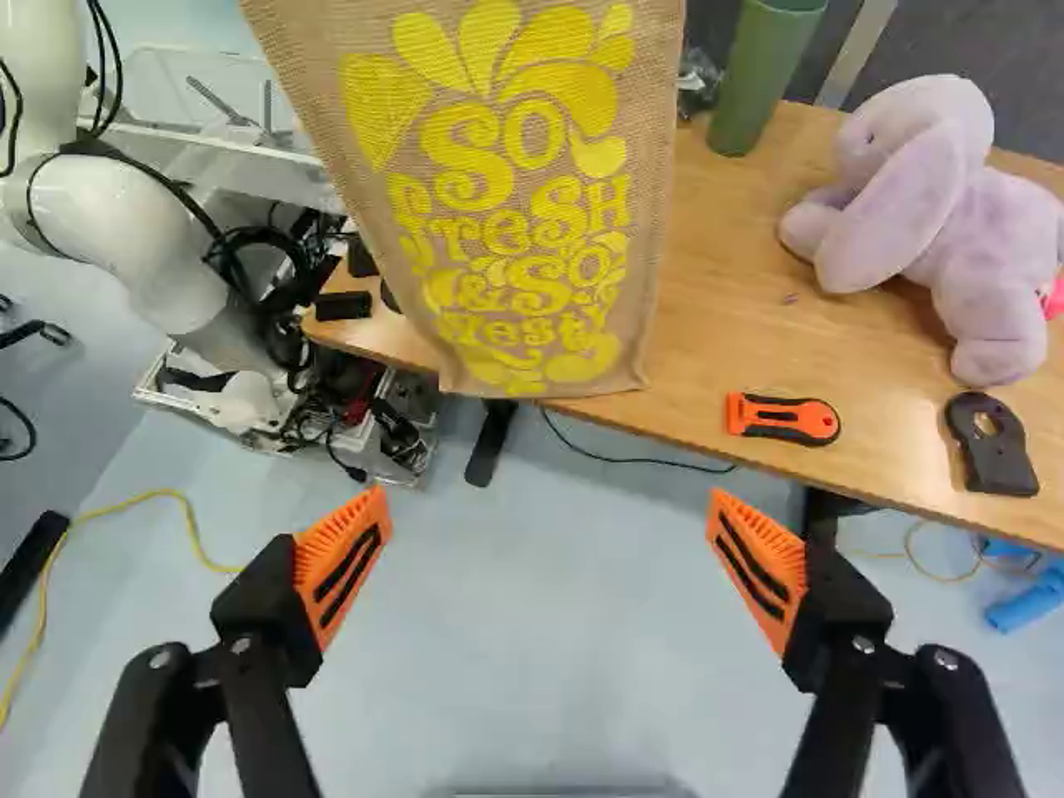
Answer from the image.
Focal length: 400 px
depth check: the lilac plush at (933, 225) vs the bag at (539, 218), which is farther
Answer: Farther: the lilac plush
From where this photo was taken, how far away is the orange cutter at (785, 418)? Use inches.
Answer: I'd say 15.7 inches.
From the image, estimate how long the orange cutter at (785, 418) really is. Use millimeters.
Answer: About 110 millimeters, I think.
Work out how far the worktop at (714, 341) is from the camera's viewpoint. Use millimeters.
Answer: About 451 millimeters.
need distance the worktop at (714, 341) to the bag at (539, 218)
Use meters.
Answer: Just about 0.281 meters.
